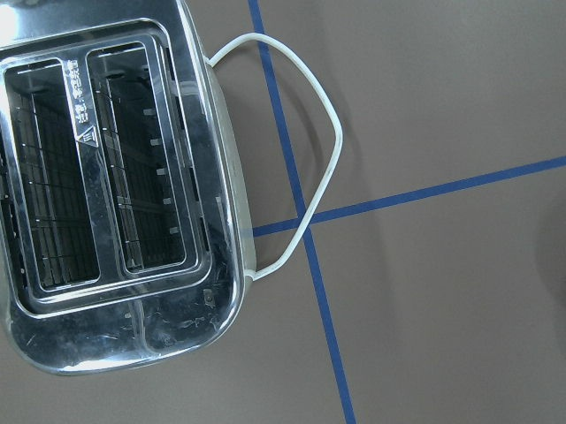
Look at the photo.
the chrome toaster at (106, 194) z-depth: 26.0 centimetres
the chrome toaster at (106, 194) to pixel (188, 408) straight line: 28.5 centimetres
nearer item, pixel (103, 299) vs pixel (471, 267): Pixel (103, 299)
